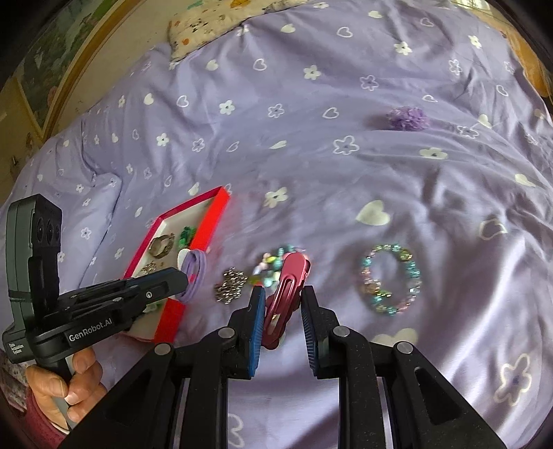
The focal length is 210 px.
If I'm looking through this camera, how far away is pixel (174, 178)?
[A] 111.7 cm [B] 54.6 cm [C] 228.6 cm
[B] 54.6 cm
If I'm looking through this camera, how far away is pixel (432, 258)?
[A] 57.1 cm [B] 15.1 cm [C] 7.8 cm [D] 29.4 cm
[B] 15.1 cm
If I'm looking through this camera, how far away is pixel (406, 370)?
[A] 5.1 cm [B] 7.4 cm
[A] 5.1 cm
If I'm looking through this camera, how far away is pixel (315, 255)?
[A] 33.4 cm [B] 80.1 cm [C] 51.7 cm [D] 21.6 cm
[D] 21.6 cm
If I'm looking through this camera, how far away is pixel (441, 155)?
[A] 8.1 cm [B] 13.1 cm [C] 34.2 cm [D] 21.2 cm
[D] 21.2 cm
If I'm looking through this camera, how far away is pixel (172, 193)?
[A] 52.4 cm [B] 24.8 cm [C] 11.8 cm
[A] 52.4 cm
